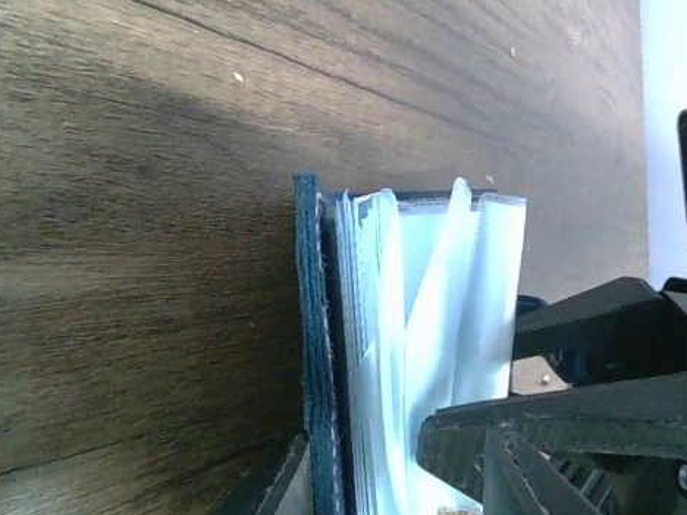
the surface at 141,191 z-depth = 11.8 cm
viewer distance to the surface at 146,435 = 11.7 cm
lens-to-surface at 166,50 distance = 12.3 cm
